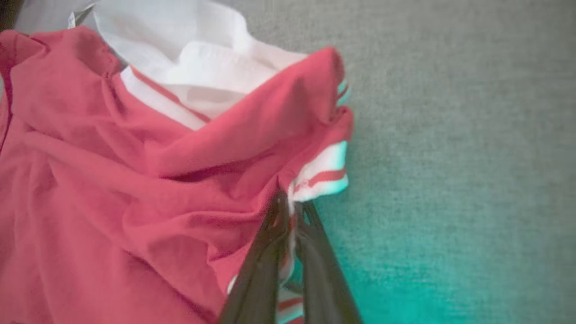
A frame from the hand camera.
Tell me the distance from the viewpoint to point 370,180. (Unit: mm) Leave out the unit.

94

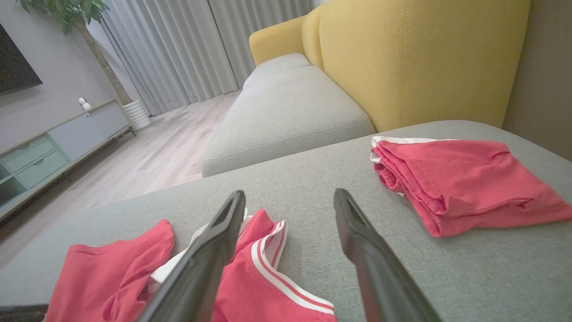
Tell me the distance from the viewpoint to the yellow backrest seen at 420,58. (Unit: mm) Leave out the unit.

481

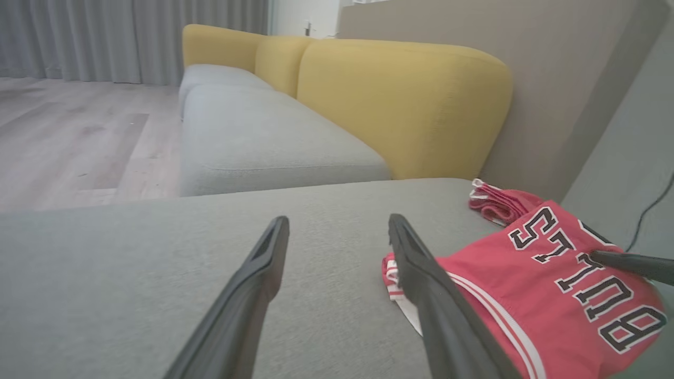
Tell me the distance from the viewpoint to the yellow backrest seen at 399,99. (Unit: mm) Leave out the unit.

808

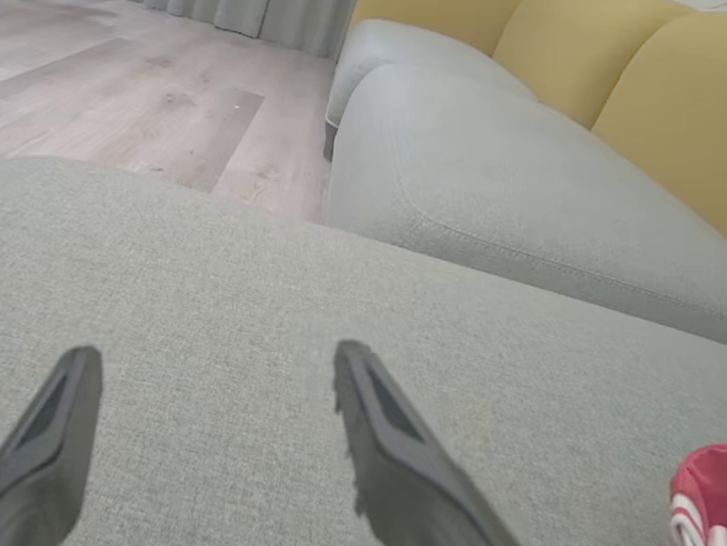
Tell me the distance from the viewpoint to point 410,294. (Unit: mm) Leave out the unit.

427

